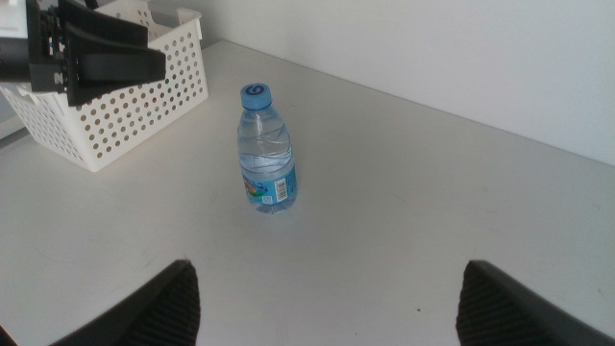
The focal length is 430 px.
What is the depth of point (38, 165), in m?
0.646
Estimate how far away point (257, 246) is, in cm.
50.3
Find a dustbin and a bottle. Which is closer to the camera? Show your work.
Dustbin: pixel (125, 111), depth ≈ 61.6 cm
Bottle: pixel (267, 154), depth ≈ 47.6 cm
Depths: 47.6 < 61.6
Answer: bottle
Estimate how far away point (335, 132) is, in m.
0.667
